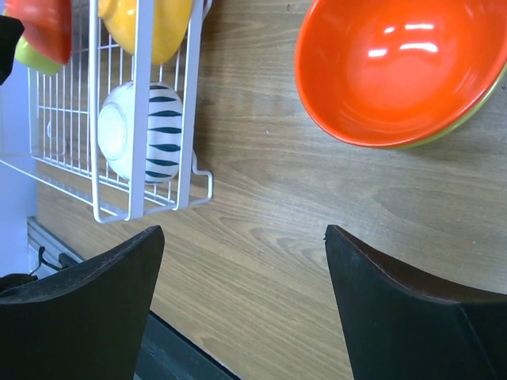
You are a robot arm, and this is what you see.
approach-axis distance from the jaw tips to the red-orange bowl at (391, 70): 9.7 centimetres.
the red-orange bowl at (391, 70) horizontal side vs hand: Right.
